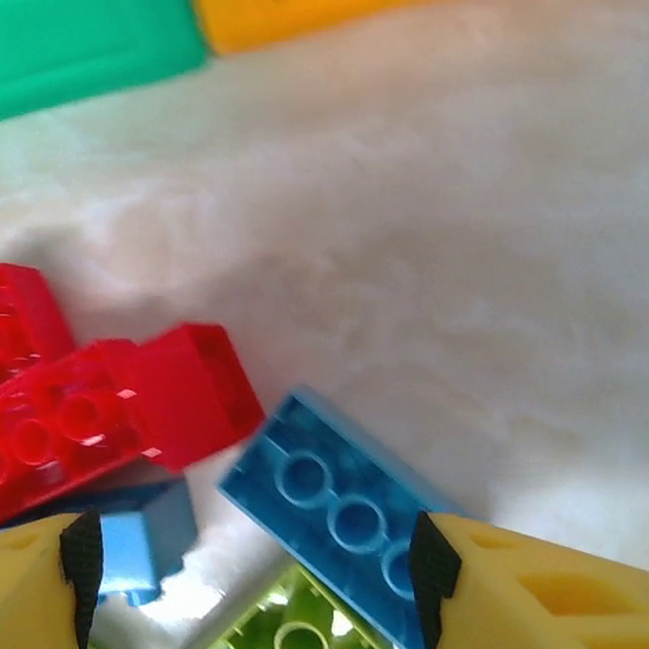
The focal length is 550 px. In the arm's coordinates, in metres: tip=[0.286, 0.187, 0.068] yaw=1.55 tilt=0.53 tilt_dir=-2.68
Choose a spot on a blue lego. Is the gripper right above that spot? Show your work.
Blue lego: pixel (320, 482)
Where the gripper would land: (295, 482)
Error right in the picture ≈ 0.005 m
Error up in the picture ≈ 0.000 m
Picture right, in the arm's axes = (cos(yaw), sin(yaw)) = (cos(1.55), sin(1.55)) = (0.021, 1.000)
Picture up, in the arm's axes = (-sin(yaw), cos(yaw)) = (-1.000, 0.021)
Move = error right × picture right + error up × picture up = 0.005 × (0.021, 1.000) + 0.000 × (-1.000, 0.021) = (0.000, 0.005) m
Goal = tip + move = (0.286, 0.187) + (0.000, 0.005) = (0.286, 0.192) m
Distance to move = √(0.000² + 0.005²) = 0.005 m
Lined up (within 0.02 m)? 0.005 < 0.02, so yes
